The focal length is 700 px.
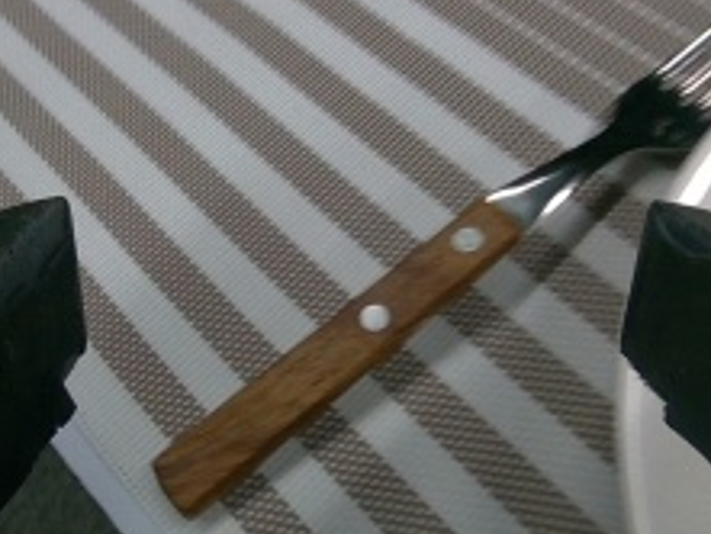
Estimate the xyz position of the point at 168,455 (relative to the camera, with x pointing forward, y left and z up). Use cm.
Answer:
(14.9, 4.1, -4.1)

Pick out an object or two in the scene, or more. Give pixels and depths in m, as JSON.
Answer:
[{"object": "placemat", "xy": [304, 91], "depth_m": 0.205}, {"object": "fork", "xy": [419, 281], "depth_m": 0.153}]

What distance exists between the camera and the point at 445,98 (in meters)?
0.20

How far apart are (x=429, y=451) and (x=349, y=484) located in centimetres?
1.9

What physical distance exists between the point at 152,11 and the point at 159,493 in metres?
0.16

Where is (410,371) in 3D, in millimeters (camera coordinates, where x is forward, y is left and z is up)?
(166, -12, -25)

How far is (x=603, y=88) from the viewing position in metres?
0.19

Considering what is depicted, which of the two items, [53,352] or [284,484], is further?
[284,484]

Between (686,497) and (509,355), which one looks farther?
(509,355)

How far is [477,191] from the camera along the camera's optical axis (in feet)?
0.61

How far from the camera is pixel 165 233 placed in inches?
7.48

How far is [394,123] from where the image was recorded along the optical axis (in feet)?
0.65

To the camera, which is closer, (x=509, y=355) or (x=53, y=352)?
(x=53, y=352)

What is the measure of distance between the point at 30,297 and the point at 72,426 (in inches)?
3.87

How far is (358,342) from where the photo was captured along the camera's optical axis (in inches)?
5.94

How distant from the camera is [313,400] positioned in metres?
0.15

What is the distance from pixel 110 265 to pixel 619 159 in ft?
0.45

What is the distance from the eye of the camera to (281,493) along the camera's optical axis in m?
0.16
